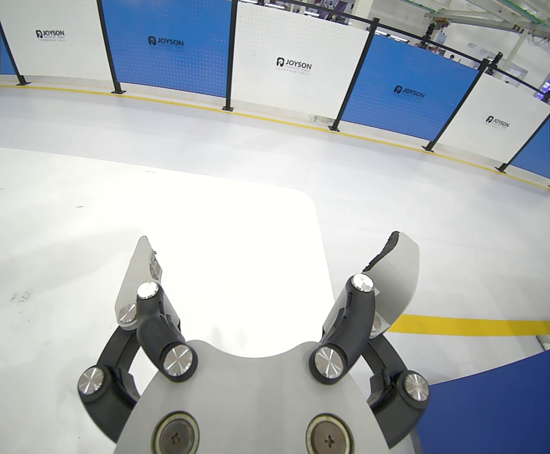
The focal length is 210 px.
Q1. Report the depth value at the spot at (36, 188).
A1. Approximately 0.37 m

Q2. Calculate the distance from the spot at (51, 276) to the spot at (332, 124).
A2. Approximately 2.80 m

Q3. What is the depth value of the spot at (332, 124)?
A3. Approximately 2.47 m

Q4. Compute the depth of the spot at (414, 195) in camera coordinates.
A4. Approximately 1.86 m

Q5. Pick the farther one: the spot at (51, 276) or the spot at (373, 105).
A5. The spot at (373, 105)

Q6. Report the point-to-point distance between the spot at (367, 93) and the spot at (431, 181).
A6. Approximately 1.21 m

